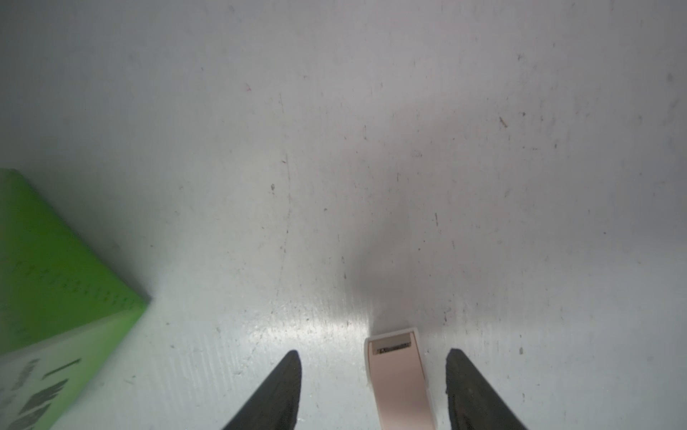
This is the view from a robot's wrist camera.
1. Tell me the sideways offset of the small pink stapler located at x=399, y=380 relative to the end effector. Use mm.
right 13
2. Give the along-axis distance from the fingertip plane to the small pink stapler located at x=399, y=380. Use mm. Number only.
8
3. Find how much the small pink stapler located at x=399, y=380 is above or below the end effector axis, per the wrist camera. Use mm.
down 22
